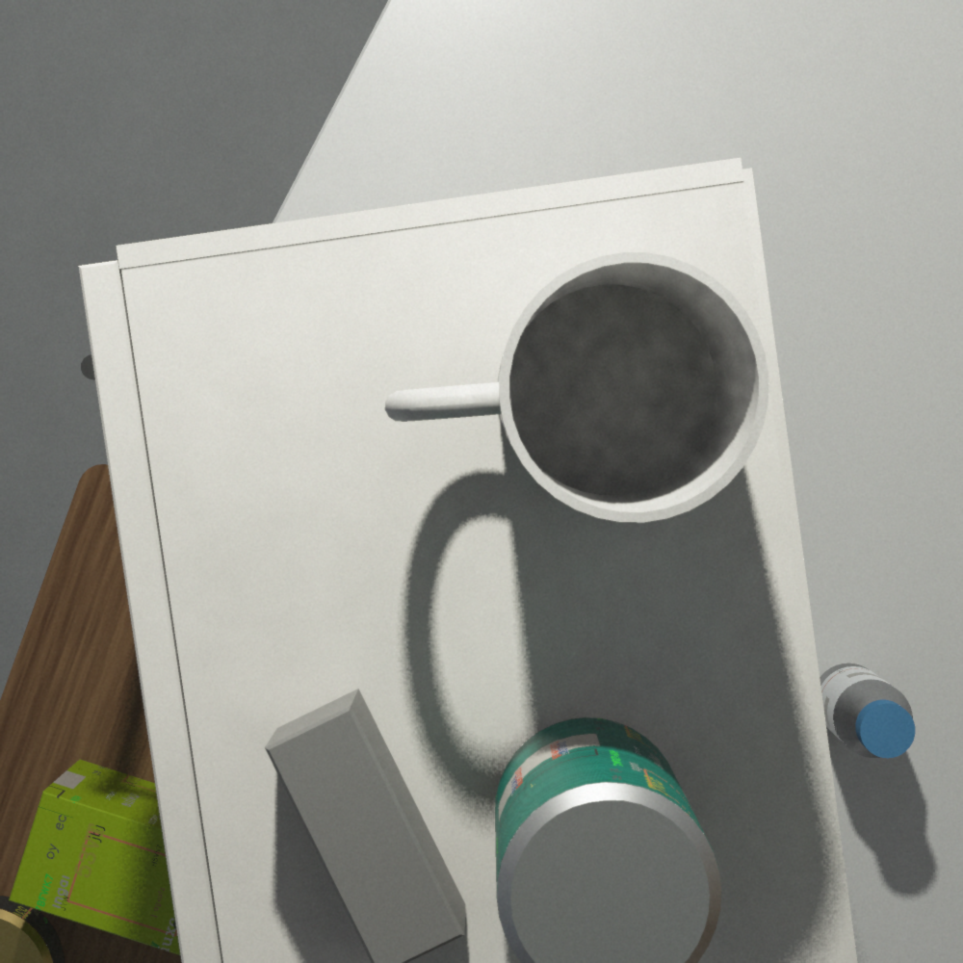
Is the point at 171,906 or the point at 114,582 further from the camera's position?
the point at 114,582

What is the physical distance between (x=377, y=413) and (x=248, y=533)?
0.063 m

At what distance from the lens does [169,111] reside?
1.723 m

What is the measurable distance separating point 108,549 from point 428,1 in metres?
0.379

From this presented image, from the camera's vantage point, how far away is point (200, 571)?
2.170 feet

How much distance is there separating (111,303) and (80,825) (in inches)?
18.18

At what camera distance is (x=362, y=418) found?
659mm

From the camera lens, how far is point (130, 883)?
1.034 metres

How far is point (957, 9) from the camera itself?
3.629ft

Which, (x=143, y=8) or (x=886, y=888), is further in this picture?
(x=143, y=8)

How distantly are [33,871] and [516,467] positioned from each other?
19.97 inches

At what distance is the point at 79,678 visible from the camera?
112.4 cm

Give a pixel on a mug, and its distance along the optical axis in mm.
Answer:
(622, 388), 654 mm

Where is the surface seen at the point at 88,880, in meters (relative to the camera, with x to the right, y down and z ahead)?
(-0.218, 0.222, 1.034)

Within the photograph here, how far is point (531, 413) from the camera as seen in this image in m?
0.655

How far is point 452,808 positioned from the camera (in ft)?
2.181

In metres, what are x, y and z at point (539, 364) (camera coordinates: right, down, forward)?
(0.020, -0.041, 0.654)

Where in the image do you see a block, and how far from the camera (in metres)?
(368,831), 0.625 metres

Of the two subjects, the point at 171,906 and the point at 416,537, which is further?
the point at 171,906
